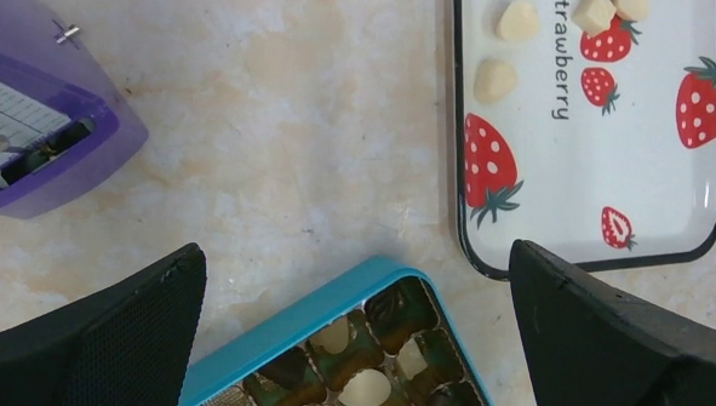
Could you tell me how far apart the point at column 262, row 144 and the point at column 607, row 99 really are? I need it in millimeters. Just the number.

292

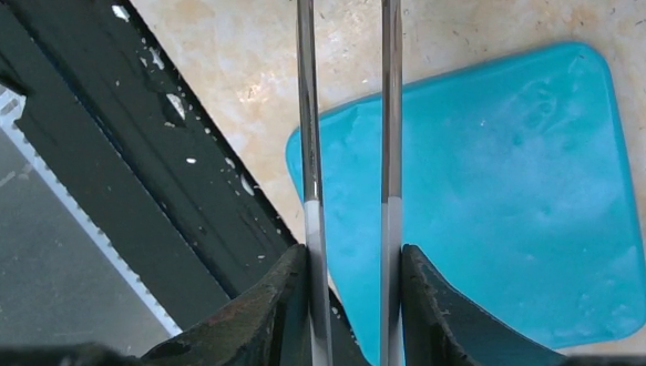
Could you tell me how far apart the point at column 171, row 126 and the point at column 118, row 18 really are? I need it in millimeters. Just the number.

69

